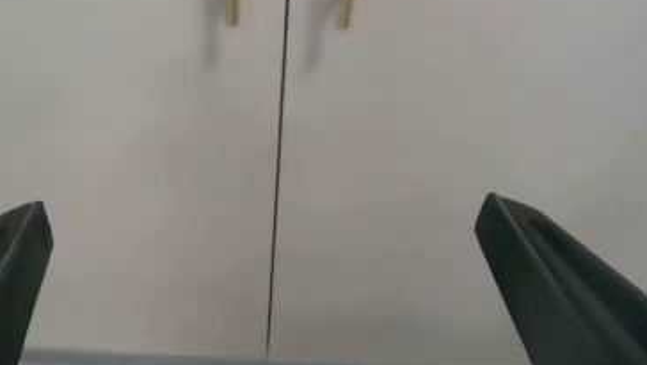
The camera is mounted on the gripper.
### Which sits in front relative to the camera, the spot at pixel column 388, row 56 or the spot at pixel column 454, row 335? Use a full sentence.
Comparing the spot at pixel column 388, row 56 with the spot at pixel column 454, row 335, the nearer to the camera is the spot at pixel column 388, row 56.

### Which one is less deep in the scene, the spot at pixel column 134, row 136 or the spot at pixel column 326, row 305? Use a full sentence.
Between the spot at pixel column 134, row 136 and the spot at pixel column 326, row 305, the one more in the foreground is the spot at pixel column 134, row 136.

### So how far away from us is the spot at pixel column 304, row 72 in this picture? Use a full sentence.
Along the camera's viewing axis, the spot at pixel column 304, row 72 is 45.5 cm out.

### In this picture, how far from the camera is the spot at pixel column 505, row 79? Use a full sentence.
The range from the camera to the spot at pixel column 505, row 79 is 47.8 cm.

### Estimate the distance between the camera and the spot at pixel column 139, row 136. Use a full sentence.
The camera sees the spot at pixel column 139, row 136 at a depth of 47.6 cm.

